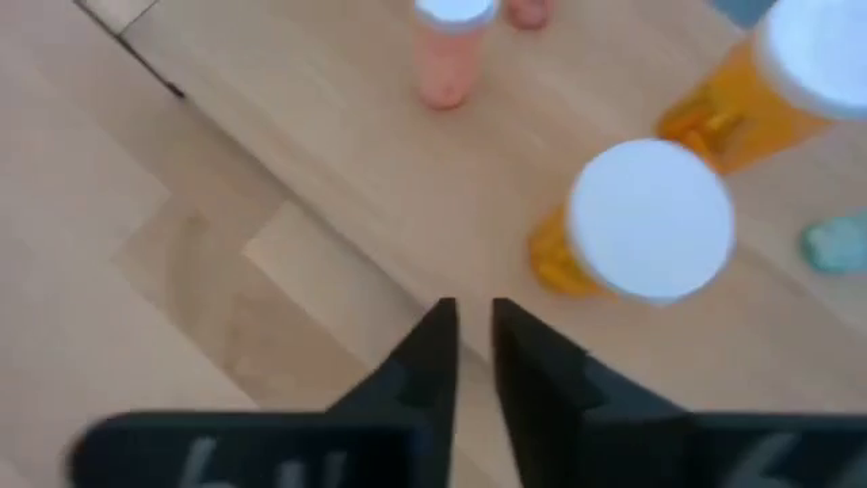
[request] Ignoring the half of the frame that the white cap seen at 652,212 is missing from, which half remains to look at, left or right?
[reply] right
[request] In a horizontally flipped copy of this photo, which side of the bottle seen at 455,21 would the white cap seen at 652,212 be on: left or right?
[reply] left
